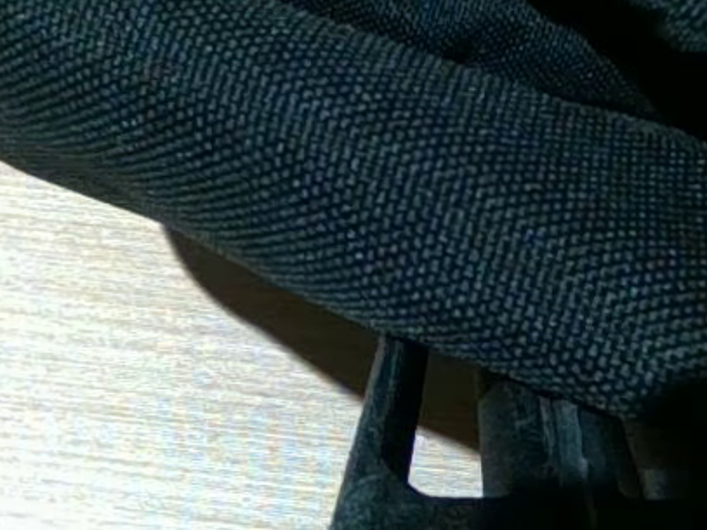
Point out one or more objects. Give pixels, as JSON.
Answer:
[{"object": "dark woven fabric bag", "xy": [692, 0]}]

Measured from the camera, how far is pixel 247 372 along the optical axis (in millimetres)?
232

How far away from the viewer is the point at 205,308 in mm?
238

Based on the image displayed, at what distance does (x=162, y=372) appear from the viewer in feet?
0.76

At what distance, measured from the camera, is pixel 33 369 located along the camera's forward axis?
0.23m

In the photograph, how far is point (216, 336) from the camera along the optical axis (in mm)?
236
